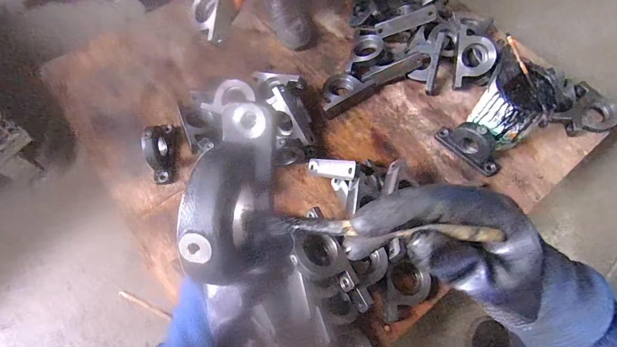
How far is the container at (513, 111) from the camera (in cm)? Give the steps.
Endpoints: (553, 69), (491, 134)
True size ≈ 20.1 cm
Size in pixels = √((553 − 491)² + (134 − 69)²) = 90 px
Focal length ≈ 340 px
Depth = focal length × true size / size in pixels = 340 × 20.1 / 90 = 75.9 cm
